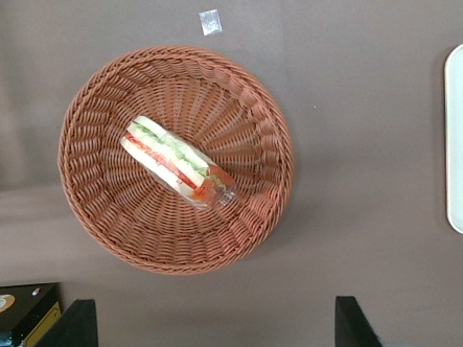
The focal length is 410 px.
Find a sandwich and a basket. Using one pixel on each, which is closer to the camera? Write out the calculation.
Sandwich: pixel (176, 163), depth: about 45.7 cm
Basket: pixel (95, 202), depth: about 54.3 cm
Depths: 45.7 < 54.3
Closer: sandwich
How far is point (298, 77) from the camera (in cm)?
54.3
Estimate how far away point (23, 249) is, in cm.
59.5
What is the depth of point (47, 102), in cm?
55.6
